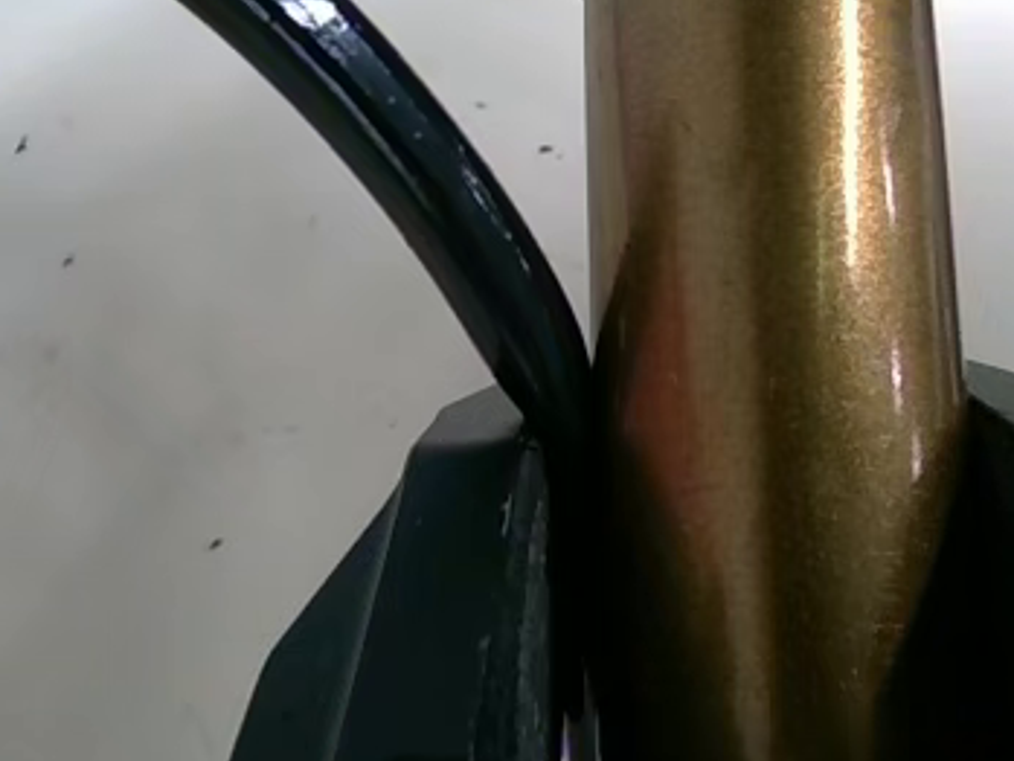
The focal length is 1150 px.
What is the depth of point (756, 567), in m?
0.072
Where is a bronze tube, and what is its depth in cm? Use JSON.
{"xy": [777, 320], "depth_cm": 7.5}
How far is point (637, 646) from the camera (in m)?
0.075
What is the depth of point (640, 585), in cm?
7.6
